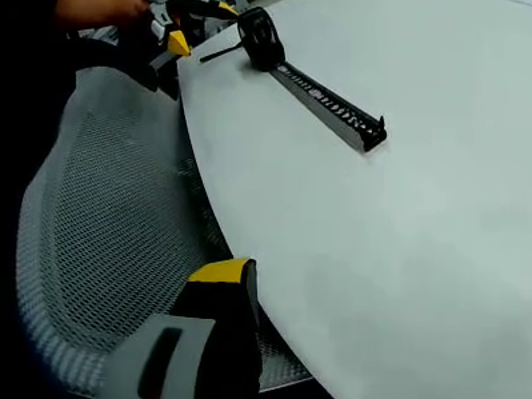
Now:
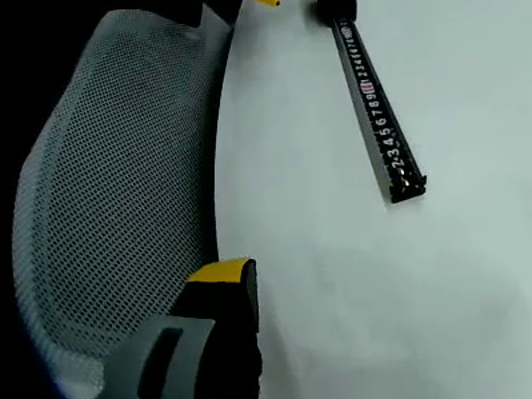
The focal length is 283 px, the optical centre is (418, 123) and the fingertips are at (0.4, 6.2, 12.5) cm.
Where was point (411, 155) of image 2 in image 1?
[382, 125]
